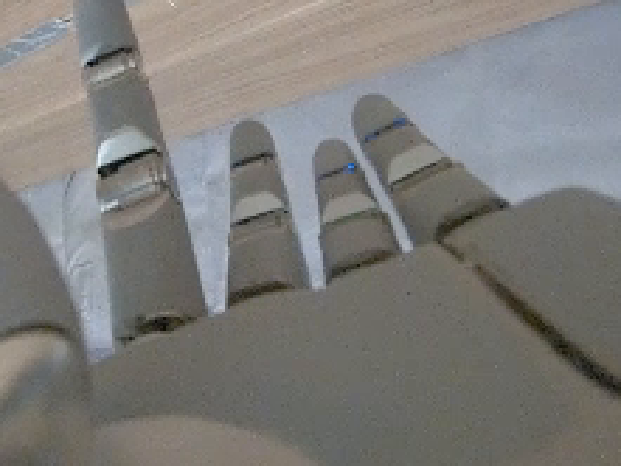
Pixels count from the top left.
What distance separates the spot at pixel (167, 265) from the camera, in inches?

Roughly 4.5 in

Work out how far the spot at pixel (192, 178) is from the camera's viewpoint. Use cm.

Roughly 58.8 cm

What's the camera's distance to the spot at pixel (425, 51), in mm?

Roughly 488 mm

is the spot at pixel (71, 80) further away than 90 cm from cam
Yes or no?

No

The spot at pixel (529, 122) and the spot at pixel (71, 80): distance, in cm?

Roughly 31.9 cm

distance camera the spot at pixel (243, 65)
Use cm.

Roughly 43.5 cm

